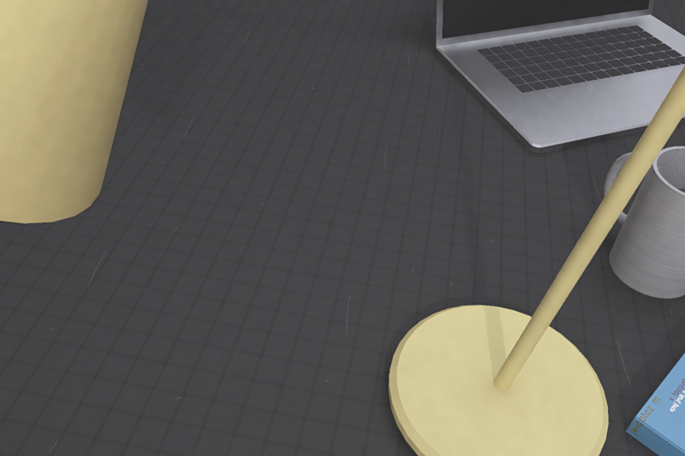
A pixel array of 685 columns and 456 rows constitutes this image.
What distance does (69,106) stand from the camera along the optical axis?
0.173 metres

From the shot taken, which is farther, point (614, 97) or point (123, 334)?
point (614, 97)

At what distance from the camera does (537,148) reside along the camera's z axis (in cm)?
70.4

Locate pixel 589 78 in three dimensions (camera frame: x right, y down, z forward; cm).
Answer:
(31.1, -18.8, 81.2)

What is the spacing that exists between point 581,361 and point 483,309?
0.083 meters

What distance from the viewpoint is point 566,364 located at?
0.485m

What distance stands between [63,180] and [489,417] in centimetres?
35.4

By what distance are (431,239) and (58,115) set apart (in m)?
0.463

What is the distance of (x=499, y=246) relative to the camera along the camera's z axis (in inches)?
23.69

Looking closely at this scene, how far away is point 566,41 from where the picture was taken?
0.885 m

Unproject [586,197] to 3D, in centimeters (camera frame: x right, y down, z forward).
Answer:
(24.9, -3.1, 65.9)

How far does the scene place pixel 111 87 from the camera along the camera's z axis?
7.35 inches

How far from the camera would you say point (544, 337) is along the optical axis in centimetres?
50.3

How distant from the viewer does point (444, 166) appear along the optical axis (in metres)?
0.688

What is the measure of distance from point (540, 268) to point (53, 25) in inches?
19.66

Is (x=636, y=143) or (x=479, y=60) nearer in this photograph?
(x=636, y=143)

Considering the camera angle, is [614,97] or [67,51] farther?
[614,97]
